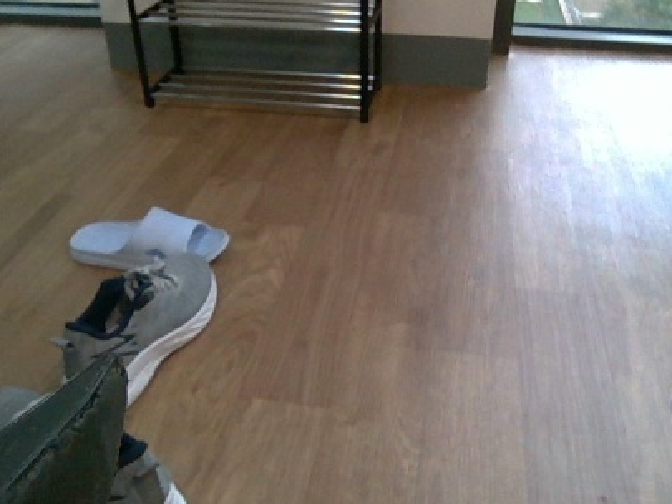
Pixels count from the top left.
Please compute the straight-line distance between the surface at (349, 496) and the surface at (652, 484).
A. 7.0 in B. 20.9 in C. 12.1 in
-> C
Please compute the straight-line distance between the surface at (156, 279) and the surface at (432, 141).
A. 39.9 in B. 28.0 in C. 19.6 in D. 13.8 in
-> B
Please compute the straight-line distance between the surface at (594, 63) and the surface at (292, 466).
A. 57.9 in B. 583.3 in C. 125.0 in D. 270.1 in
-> A
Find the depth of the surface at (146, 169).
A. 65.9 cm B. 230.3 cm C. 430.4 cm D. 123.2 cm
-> D
